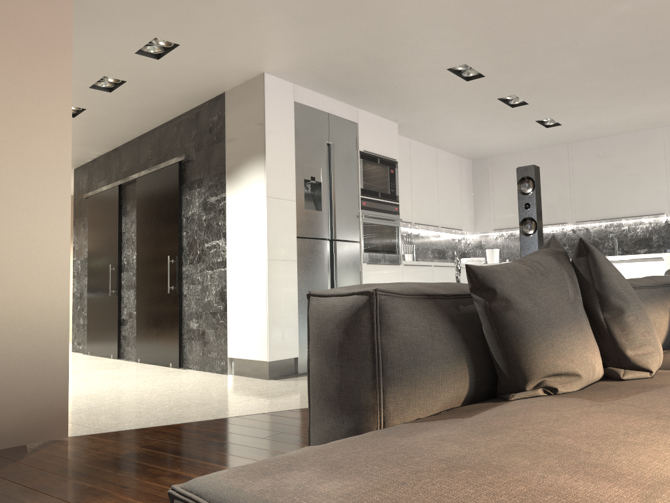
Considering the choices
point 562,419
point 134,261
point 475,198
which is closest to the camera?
point 562,419

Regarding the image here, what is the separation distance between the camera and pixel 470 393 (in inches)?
53.7

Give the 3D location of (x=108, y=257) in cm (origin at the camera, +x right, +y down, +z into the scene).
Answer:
(-267, 6, 721)

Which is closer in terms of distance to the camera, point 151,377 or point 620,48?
point 620,48

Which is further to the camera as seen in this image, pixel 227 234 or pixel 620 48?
pixel 227 234

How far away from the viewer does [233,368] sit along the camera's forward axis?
5103 mm

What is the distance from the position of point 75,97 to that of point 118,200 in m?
1.77

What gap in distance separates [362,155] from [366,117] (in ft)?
1.34

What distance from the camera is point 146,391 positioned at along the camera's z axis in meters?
4.44

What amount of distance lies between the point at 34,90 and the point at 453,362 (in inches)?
107

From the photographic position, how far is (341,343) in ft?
4.36

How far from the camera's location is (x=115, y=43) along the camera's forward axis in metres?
4.31

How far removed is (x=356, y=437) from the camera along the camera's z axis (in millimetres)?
1106

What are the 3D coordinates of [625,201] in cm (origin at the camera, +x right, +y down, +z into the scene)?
(350, -60, 665)

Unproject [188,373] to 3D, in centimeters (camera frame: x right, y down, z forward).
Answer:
(-131, 109, 537)

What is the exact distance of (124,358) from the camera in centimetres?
686

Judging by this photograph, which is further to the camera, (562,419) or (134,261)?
(134,261)

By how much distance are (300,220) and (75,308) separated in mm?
4595

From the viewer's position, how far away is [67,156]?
3.15 m

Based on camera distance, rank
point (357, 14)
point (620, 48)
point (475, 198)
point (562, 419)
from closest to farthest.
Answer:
point (562, 419), point (357, 14), point (620, 48), point (475, 198)

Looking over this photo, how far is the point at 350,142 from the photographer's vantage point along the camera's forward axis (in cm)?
561

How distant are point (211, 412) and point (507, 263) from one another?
2.53 metres

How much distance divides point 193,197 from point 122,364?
2005 millimetres
